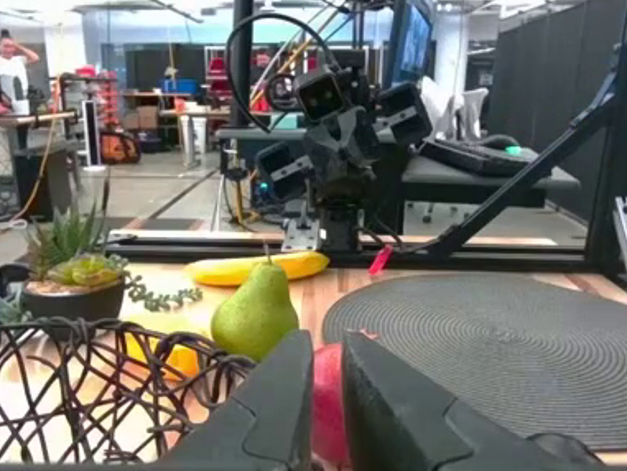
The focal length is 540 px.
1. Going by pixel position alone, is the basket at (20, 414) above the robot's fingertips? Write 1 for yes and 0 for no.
0.
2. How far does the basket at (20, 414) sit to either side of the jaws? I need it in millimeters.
228 mm to the left, roughly.
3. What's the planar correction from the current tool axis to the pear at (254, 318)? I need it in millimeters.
Go 34 mm to the left and 159 mm down.
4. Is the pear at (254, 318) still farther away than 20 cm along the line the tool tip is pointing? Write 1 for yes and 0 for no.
1
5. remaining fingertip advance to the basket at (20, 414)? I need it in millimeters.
Roughly 276 mm.
